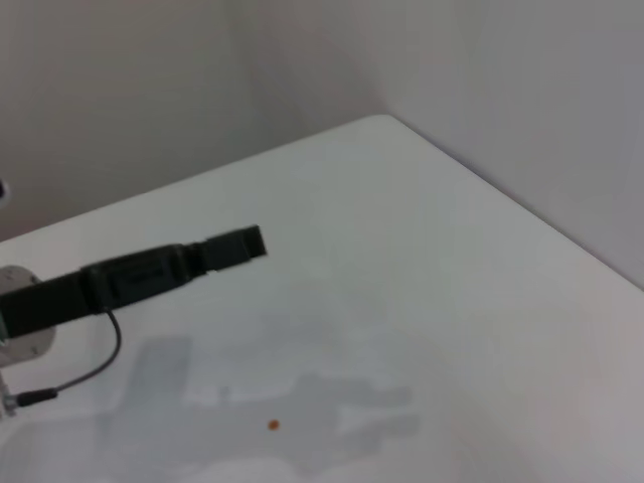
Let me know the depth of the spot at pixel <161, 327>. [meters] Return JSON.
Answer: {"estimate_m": 0.554}
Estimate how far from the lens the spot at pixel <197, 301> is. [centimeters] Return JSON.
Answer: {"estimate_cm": 57.4}
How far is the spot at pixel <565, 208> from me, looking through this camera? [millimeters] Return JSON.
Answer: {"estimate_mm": 528}
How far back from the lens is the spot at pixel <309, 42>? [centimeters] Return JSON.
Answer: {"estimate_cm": 92.5}
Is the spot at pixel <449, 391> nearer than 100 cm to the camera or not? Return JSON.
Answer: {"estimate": true}
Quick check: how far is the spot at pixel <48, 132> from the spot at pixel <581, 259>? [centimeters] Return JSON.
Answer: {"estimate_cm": 76.6}
